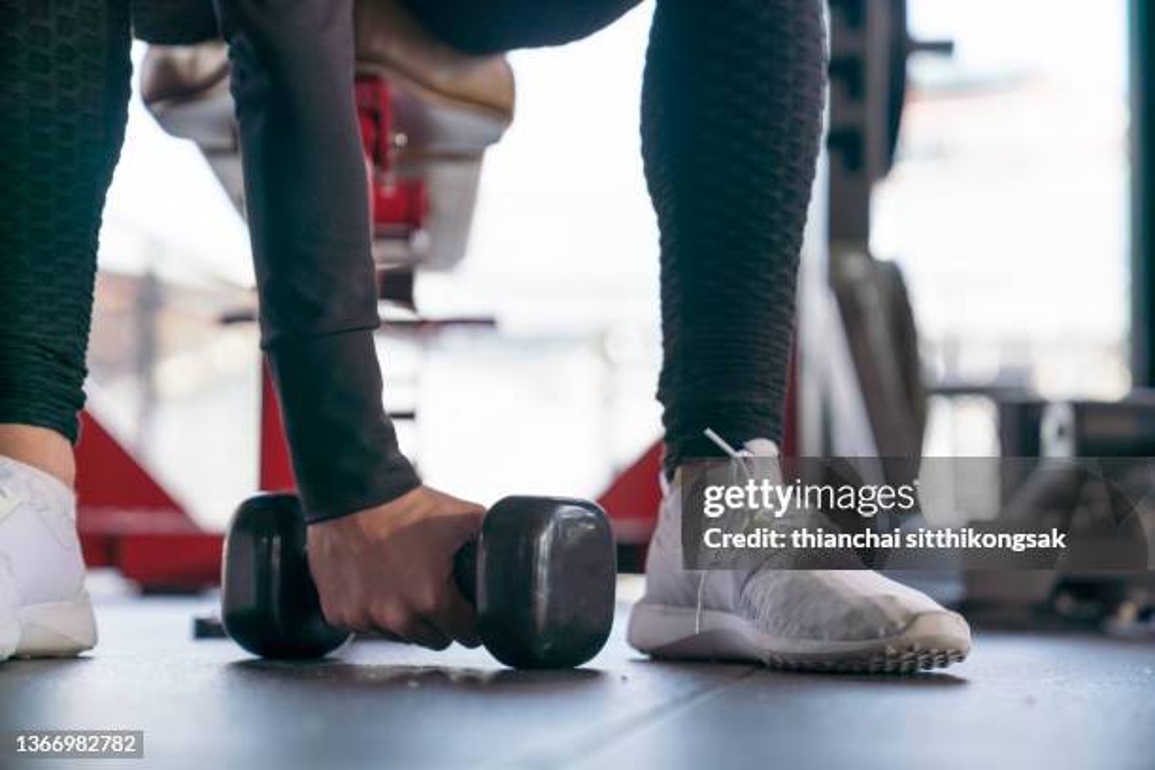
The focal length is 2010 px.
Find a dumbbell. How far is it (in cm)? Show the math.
Pixel: (493, 570)
Edges: (221, 582), (614, 582)
Size in pixels = 614 - 221 = 393 px
Physical size ≈ 26.7 cm
Depth = focal length · physical size / size in pixels = 2010 · 26.7 / 393 = 136.6 cm
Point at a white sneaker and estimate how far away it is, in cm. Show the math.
Pixel: (786, 610)
Edges: (646, 587), (967, 644)
Size in pixels = √((967 - 646)² + (644 - 587)²) = 326 px
Physical size ≈ 22.7 cm
Depth = focal length · physical size / size in pixels = 2010 · 22.7 / 326 = 140.0 cm
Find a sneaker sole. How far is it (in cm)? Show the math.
Pixel: (799, 653)
Edges: (629, 635), (969, 650)
Size in pixels = √((969 - 629)² + (650 - 635)²) = 340 px
Physical size ≈ 23.6 cm
Depth = focal length · physical size / size in pixels = 2010 · 23.6 / 340 = 139.5 cm
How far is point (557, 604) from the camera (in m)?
1.351
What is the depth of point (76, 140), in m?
1.505
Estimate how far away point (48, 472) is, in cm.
147.4
